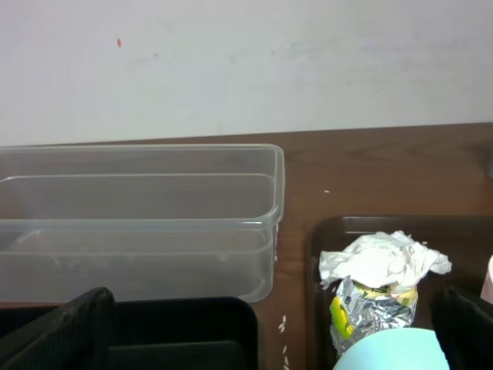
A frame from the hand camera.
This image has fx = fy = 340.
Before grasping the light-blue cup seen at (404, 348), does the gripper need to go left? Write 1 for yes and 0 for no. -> 0
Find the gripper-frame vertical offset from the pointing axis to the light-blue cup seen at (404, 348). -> 11.0 centimeters down
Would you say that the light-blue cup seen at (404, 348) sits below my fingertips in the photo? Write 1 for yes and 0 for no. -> 1
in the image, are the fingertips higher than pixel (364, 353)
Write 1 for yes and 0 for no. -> 1
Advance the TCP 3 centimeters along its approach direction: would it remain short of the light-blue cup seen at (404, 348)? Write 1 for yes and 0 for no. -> 1
